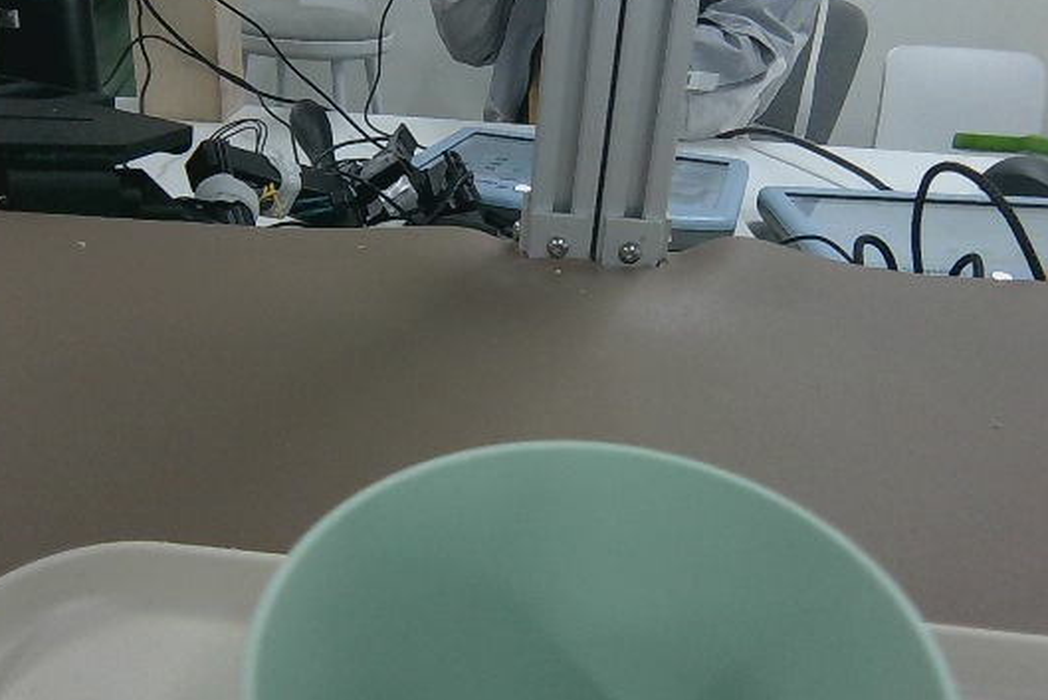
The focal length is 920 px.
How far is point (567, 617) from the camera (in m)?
0.162
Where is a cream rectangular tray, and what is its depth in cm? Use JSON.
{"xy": [92, 665], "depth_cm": 19.6}
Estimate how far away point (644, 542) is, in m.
0.158
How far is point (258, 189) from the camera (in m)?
0.614
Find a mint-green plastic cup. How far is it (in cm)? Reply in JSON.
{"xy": [527, 609], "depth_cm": 16.0}
